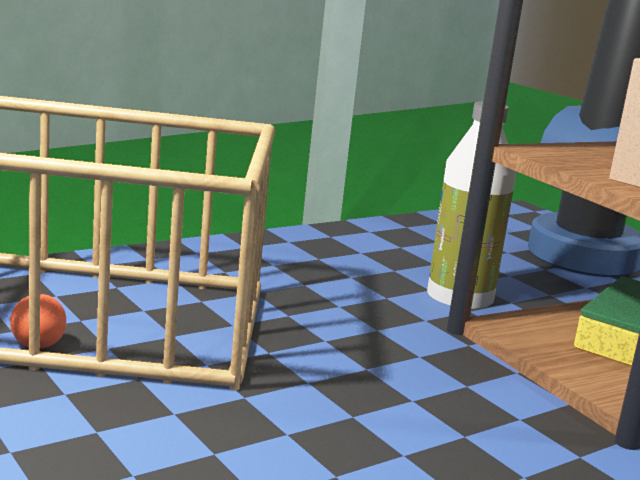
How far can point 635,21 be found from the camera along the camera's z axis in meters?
0.92

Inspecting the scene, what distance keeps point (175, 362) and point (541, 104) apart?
18.743ft

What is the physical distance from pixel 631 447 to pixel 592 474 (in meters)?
0.05

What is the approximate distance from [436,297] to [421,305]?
0.02m

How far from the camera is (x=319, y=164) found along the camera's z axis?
2.47 meters

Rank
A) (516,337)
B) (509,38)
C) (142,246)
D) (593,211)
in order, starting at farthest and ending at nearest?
(593,211) → (142,246) → (516,337) → (509,38)

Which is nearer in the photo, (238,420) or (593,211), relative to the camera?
(238,420)

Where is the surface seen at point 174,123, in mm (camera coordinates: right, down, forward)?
(-122, -97, 779)

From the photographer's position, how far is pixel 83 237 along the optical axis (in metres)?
2.75

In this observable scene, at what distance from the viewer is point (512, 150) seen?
734 mm

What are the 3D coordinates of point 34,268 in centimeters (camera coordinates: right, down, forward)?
(-19.2, 1.9, 62.8)

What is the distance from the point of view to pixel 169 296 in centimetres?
63.4

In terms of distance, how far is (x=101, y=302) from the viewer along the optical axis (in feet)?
2.08

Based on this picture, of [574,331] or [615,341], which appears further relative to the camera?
[574,331]

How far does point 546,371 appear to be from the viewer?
71.1cm

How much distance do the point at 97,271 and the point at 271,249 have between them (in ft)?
0.64

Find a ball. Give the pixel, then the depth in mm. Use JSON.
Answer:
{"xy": [47, 321], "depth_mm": 666}

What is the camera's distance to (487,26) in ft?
18.91
